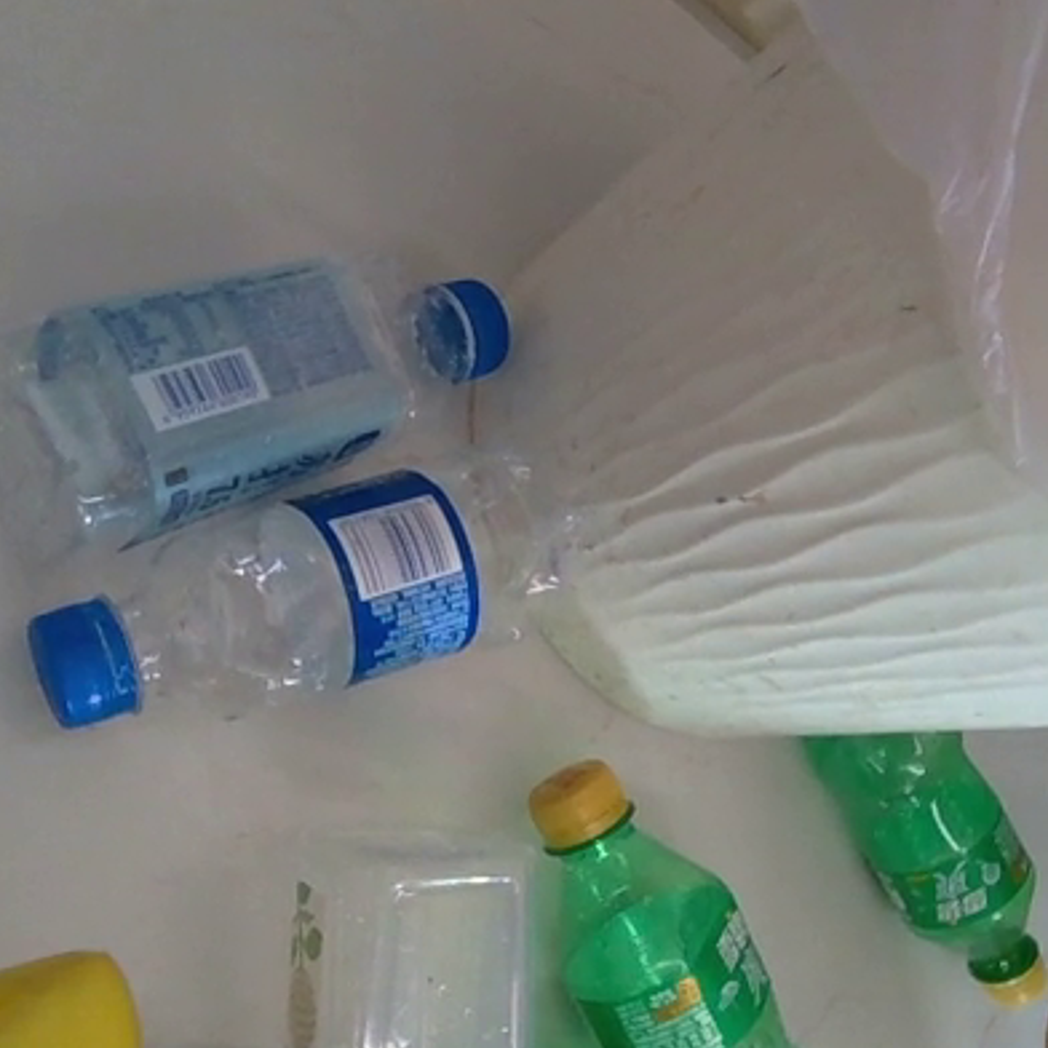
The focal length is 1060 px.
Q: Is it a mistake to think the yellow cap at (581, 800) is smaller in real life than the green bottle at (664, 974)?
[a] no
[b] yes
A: a
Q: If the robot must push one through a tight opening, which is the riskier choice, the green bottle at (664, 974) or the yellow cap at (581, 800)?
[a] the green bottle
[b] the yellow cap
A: a
